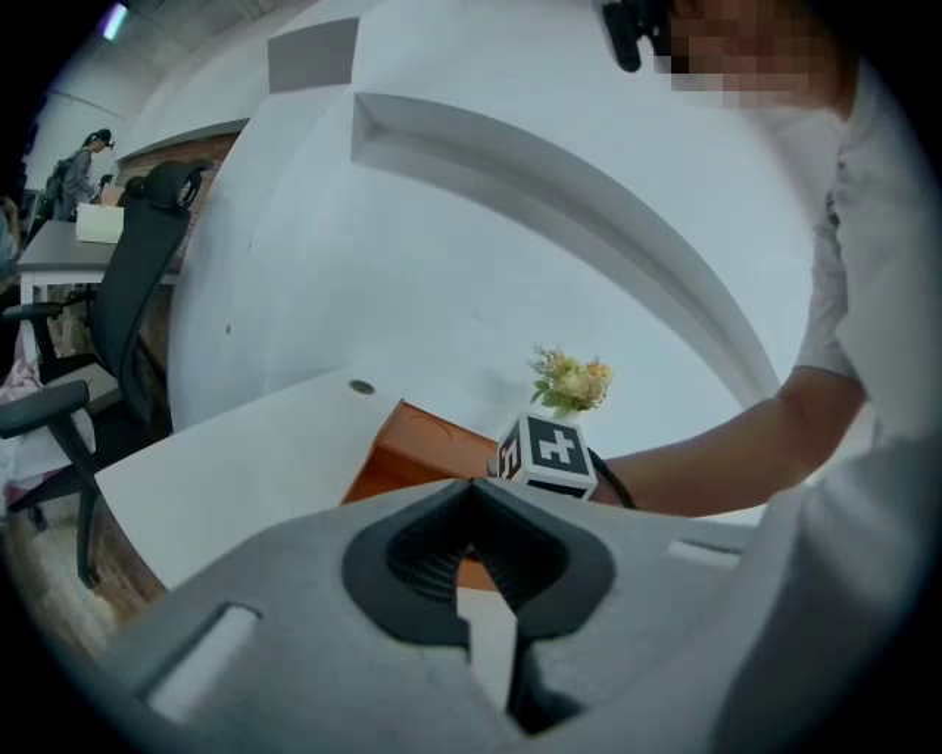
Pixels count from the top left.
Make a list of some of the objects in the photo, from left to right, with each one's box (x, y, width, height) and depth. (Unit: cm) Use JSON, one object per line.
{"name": "brown wooden box", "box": [341, 402, 156, 189], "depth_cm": 31.0}
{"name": "white box", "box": [497, 411, 101, 88], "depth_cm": 16.7}
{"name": "yellow flower bouquet", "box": [528, 345, 86, 66], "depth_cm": 44.8}

